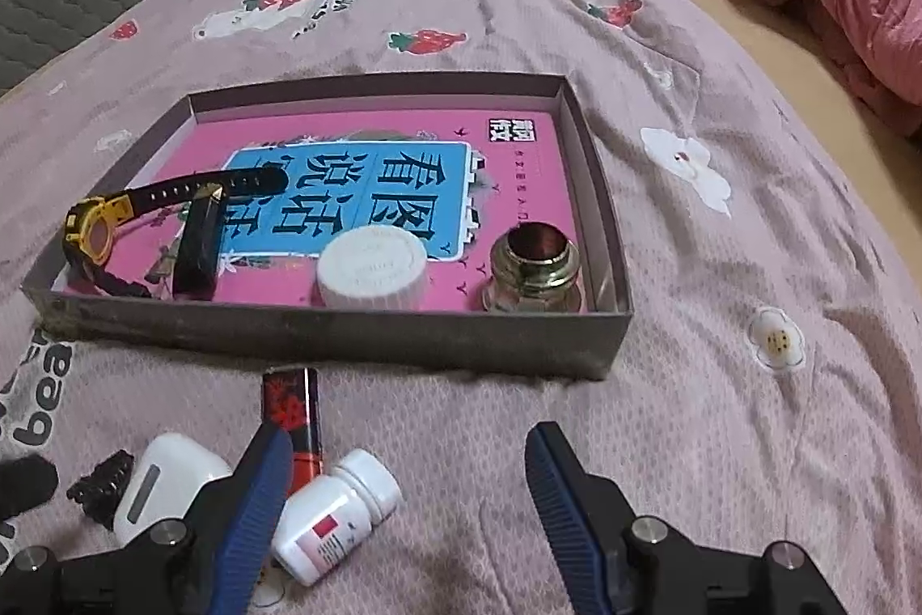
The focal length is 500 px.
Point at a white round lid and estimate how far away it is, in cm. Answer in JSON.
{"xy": [374, 267], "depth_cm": 21.3}
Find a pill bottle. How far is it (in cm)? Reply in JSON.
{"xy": [343, 504], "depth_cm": 14.7}
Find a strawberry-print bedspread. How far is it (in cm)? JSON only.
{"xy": [783, 388], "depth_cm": 18.3}
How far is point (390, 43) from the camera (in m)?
0.42
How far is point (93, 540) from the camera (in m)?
0.16
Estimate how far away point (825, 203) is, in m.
0.24
